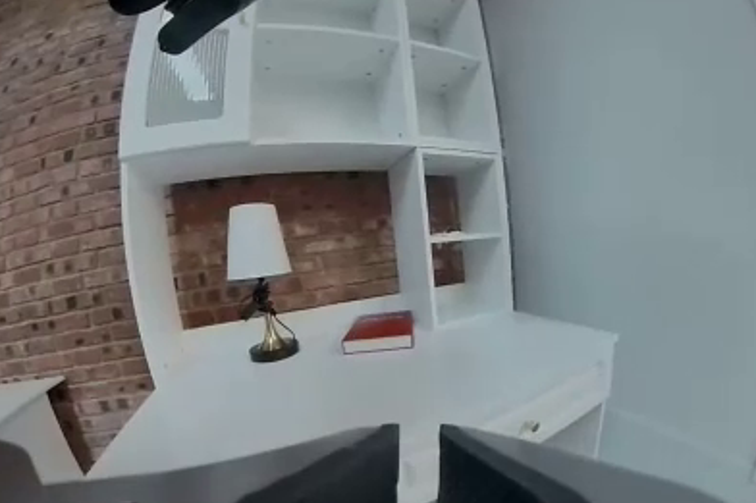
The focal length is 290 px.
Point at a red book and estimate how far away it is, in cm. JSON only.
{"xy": [386, 332], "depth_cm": 72.3}
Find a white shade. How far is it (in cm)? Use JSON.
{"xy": [253, 245], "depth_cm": 62.0}
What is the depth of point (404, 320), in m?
0.805
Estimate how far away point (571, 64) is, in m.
0.847
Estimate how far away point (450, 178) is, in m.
1.127
